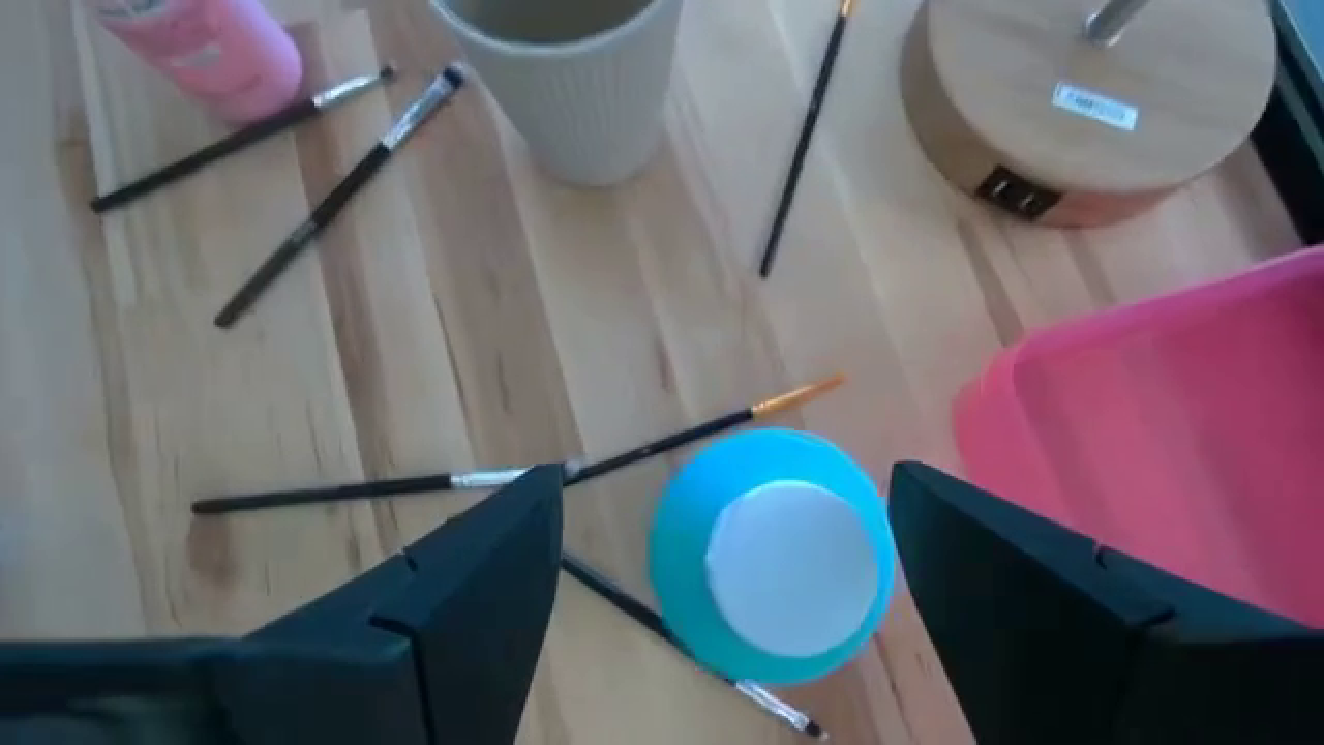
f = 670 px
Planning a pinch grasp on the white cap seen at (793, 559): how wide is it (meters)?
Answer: ~0.026m
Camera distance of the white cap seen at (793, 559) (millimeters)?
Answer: ~106mm
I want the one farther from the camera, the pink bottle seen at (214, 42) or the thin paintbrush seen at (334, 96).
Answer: the thin paintbrush
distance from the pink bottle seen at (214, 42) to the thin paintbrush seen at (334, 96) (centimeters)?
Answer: ~5.1cm
